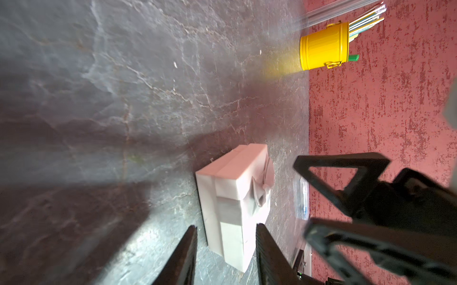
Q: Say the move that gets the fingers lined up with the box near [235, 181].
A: right 0.2in, up 0.7in
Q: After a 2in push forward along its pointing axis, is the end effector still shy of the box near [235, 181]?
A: no
